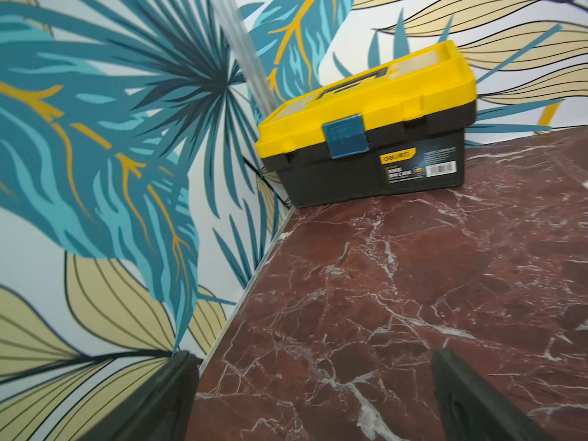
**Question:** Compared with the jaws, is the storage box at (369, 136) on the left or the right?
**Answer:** Right

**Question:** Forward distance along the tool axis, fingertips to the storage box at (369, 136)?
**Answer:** 13.0 inches

